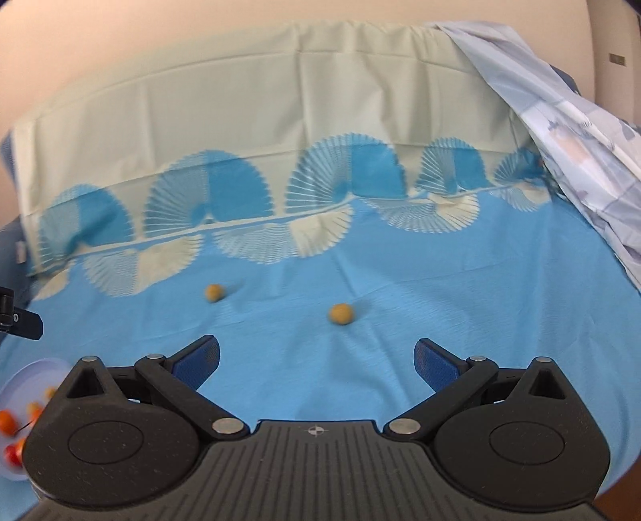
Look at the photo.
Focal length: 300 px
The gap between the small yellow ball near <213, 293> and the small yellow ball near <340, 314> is 15.4 centimeters.
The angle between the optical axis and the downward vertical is 55 degrees.
